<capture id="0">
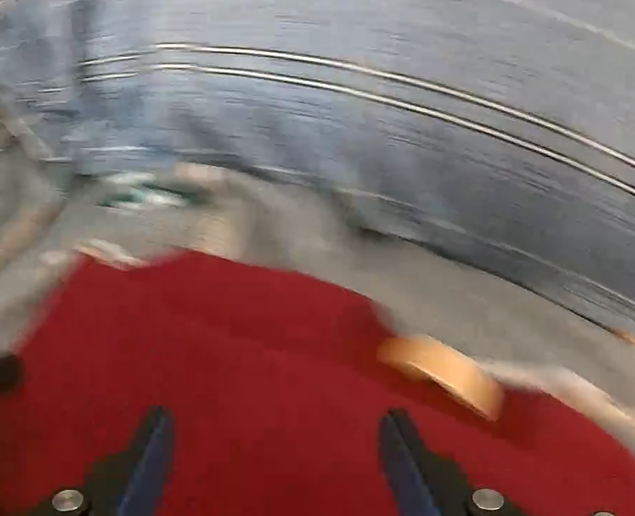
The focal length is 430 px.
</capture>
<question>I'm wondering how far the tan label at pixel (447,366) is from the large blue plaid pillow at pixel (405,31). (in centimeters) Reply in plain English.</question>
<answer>Taking depth into account, the large blue plaid pillow at pixel (405,31) and the tan label at pixel (447,366) are 19.5 cm apart.</answer>
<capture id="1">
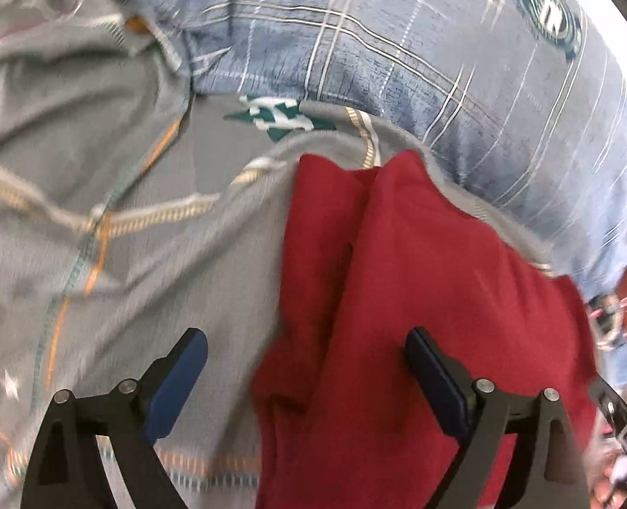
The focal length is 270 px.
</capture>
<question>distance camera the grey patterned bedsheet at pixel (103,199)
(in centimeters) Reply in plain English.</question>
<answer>The distance between the lens and the grey patterned bedsheet at pixel (103,199) is 12.5 cm.</answer>
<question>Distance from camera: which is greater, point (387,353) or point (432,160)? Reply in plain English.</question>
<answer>Between point (387,353) and point (432,160), the greater distance from the camera belongs to point (432,160).</answer>
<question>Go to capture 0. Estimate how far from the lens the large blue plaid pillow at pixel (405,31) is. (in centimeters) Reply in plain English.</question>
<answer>The range from the camera to the large blue plaid pillow at pixel (405,31) is 23.8 cm.</answer>
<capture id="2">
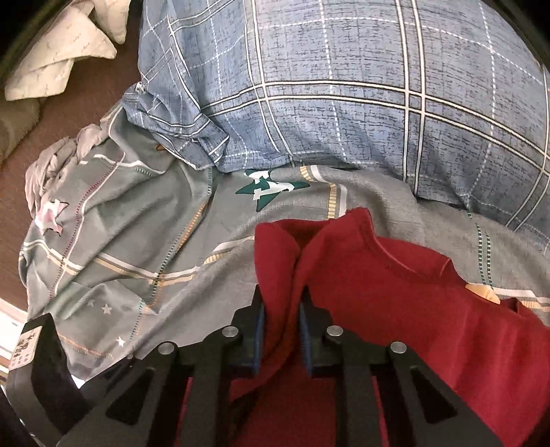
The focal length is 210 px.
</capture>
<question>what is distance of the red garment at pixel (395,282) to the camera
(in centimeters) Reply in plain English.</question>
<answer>Looking through the camera, the red garment at pixel (395,282) is about 12.4 cm away.</answer>
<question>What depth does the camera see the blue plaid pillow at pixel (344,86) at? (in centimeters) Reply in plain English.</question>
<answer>The blue plaid pillow at pixel (344,86) sits 14.4 cm from the camera.</answer>
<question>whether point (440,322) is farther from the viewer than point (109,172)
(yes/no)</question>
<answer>No.</answer>
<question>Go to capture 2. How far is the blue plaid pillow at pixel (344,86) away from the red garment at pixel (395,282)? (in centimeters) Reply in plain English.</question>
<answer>Measured in 3D, the distance from the blue plaid pillow at pixel (344,86) to the red garment at pixel (395,282) is 16.4 cm.</answer>
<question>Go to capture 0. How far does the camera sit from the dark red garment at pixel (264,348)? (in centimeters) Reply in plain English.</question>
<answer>The depth of the dark red garment at pixel (264,348) is 20.0 cm.</answer>
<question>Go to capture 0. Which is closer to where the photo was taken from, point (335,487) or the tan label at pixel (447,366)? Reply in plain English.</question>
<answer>Between point (335,487) and the tan label at pixel (447,366), the one closer to the camera is point (335,487).</answer>
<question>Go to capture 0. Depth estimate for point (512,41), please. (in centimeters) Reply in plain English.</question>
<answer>Measured from the camera, point (512,41) is 21.7 cm away.</answer>
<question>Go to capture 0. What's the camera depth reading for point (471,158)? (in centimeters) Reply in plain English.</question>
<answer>From where the picture was taken, point (471,158) is about 25.1 cm away.</answer>
